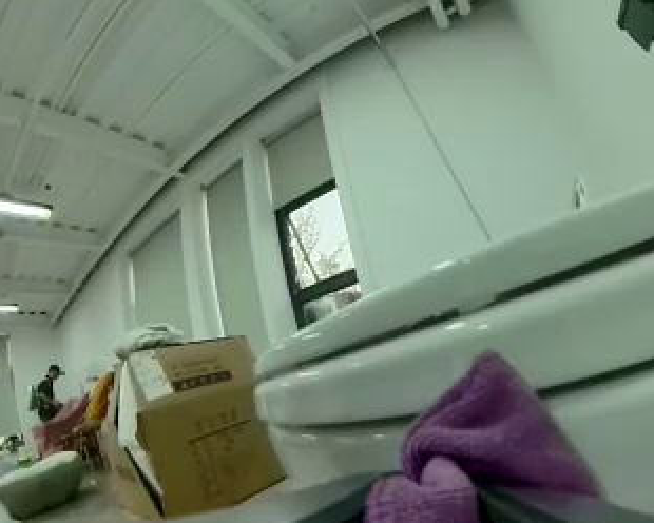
Query: Which lies at a shorter distance from the camera: the spot at (x=380, y=159) or the spot at (x=361, y=336)?
Result: spot at (x=361, y=336)
Query: How far is the spot at (x=313, y=287) from me, looking through this camera (m)? Leave out the unit.
Result: 2.61
Query: Find the depth of the spot at (x=355, y=195). Use m. Leave out the unit.
Result: 2.20
Query: please estimate depth for the spot at (x=256, y=180)
Use m. Leave out the unit.
Result: 2.93
Query: Depth to the spot at (x=490, y=289), please. Use m. Leave out the unit.
Result: 0.10
